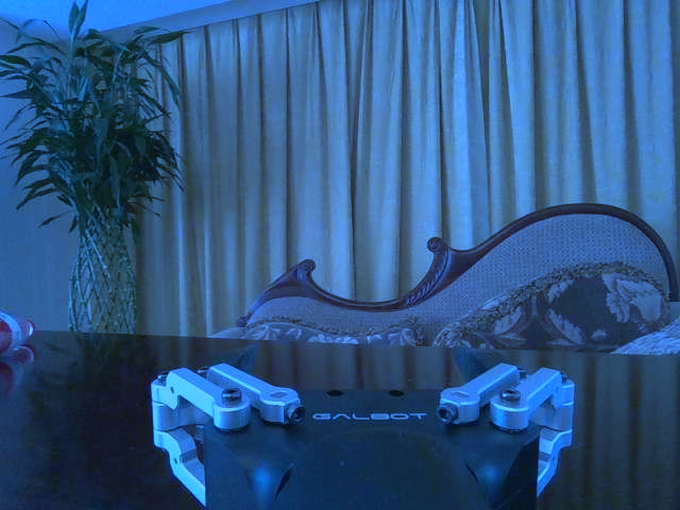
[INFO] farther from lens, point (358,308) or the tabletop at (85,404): point (358,308)
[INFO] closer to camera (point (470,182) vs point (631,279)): point (631,279)
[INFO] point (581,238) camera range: 1.47m
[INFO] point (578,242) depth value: 1.47m
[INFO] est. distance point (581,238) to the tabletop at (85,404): 1.57m
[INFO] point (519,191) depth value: 2.07m
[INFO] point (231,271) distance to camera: 2.54m
